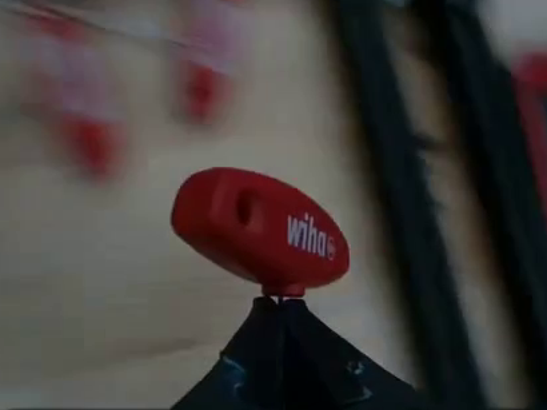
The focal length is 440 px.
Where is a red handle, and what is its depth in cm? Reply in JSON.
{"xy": [250, 222], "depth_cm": 10.4}
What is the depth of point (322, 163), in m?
0.200
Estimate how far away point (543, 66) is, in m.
0.214
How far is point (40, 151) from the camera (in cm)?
17.6
